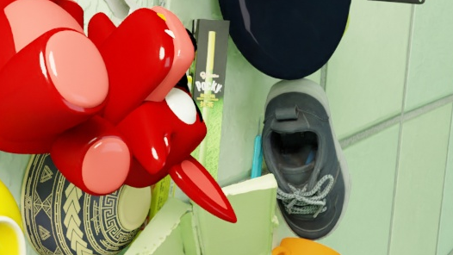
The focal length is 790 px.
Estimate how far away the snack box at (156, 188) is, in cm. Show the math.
Edge pixels: (188, 89), (122, 225)
Physical size parallel to the image plane ≈ 12.7 cm
Apparent size = √((188 - 122)² + (225 - 89)²) = 151 px
Depth = focal length × physical size / apparent size = 790 × 12.7 / 151 = 66.4 cm
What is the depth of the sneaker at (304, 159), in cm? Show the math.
Edge pixels: (280, 81), (326, 236)
Physical size parallel to the image plane ≈ 17.8 cm
Apparent size = √((326 - 280)² + (236 - 81)²) = 162 px
Depth = focal length × physical size / apparent size = 790 × 17.8 / 162 = 86.8 cm
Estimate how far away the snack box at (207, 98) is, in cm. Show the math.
Edge pixels: (215, 19), (212, 176)
Physical size parallel to the image plane ≈ 13.8 cm
Apparent size = √((215 - 212)² + (176 - 19)²) = 157 px
Depth = focal length × physical size / apparent size = 790 × 13.8 / 157 = 69.4 cm
